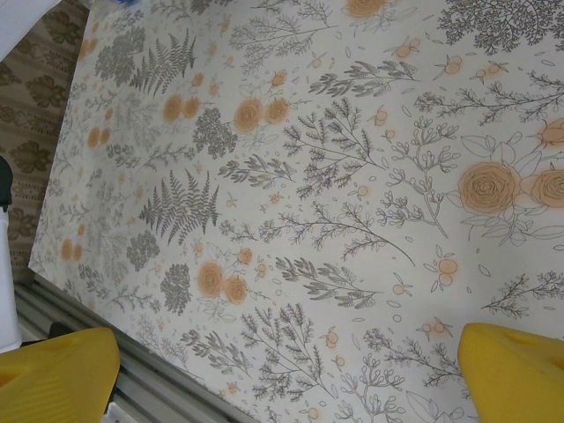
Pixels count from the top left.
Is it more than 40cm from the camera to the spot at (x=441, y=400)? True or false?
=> False
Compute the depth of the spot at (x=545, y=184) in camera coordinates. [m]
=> Maybe 0.234m.
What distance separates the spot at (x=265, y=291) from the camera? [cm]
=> Roughly 35.1cm.
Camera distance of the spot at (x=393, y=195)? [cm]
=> About 29.2cm.
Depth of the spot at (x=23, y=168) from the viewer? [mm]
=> Estimated at 700mm.
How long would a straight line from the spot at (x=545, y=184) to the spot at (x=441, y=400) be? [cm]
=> About 17.0cm apart.
